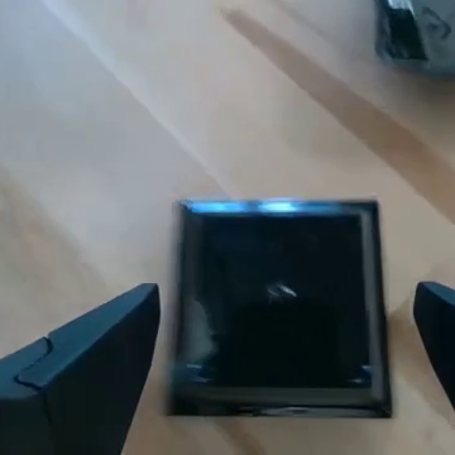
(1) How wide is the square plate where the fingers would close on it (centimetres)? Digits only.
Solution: 5.7
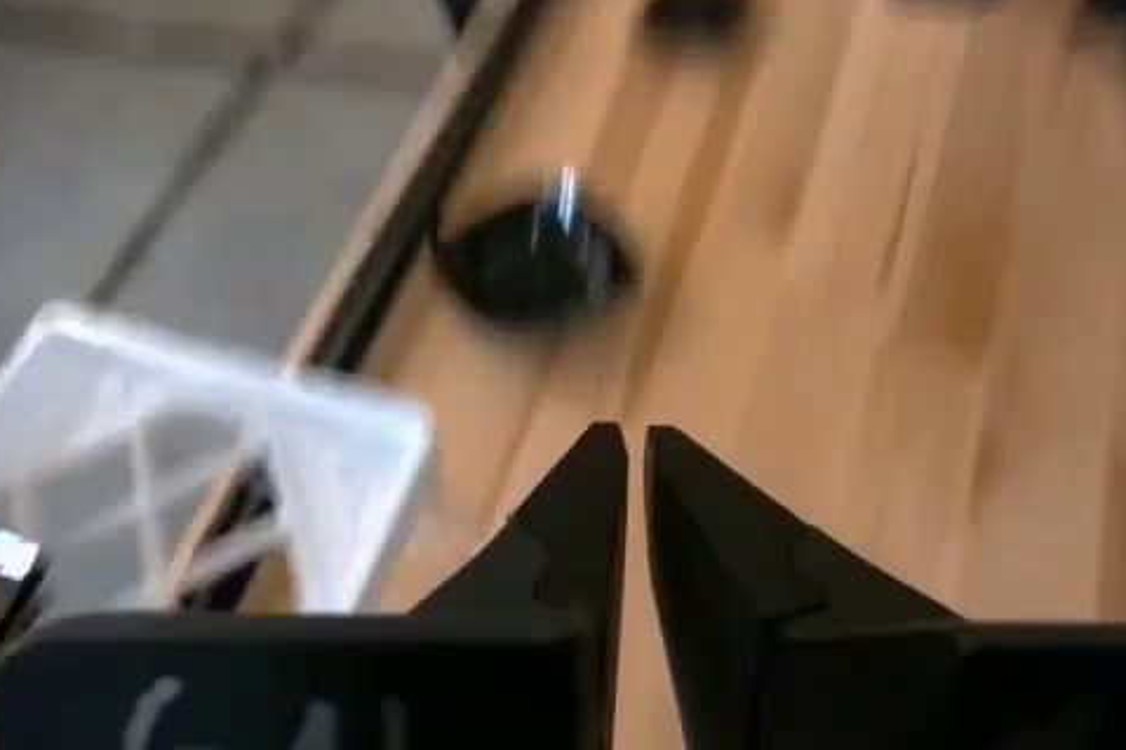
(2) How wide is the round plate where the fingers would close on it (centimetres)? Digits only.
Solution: 7.7
